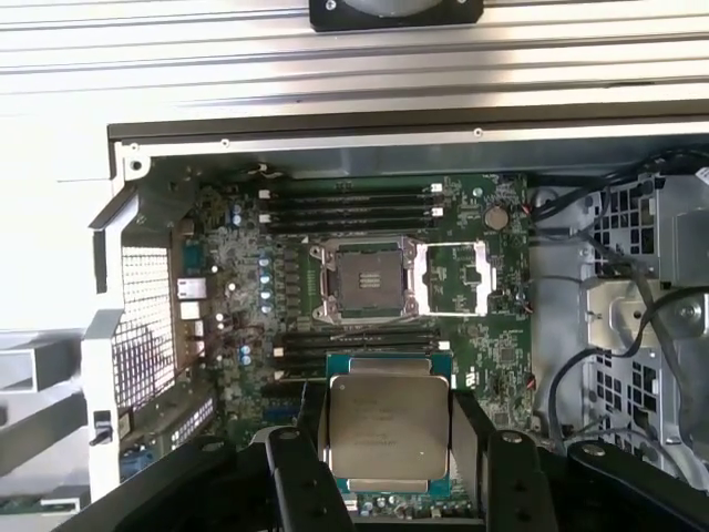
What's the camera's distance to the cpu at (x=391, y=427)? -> 158 millimetres
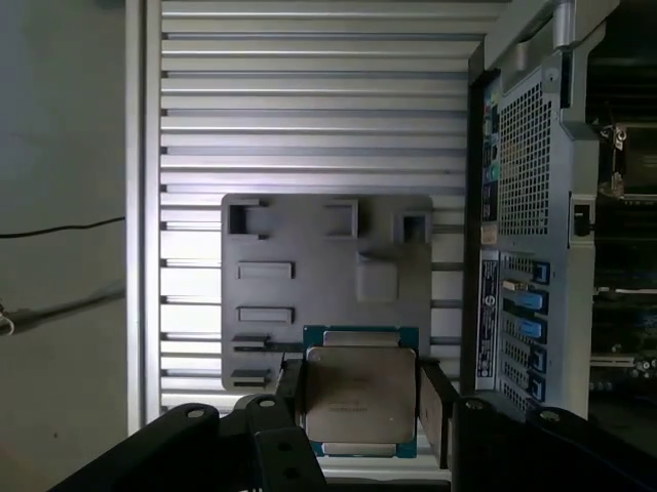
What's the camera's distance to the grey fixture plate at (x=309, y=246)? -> 420 millimetres
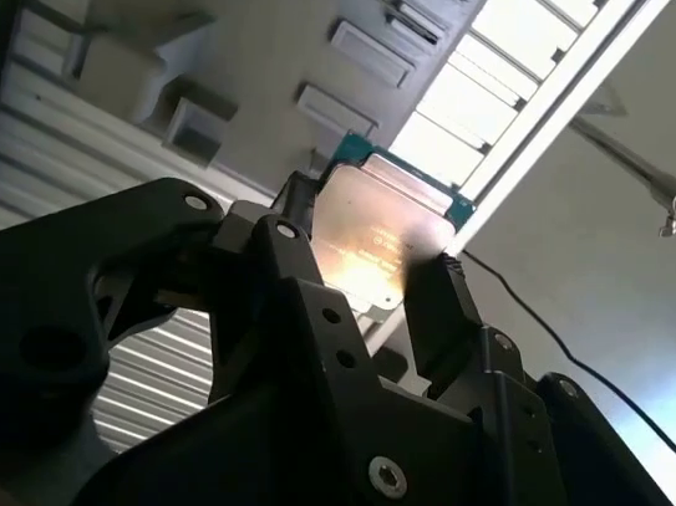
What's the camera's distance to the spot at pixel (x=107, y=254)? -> 81 millimetres
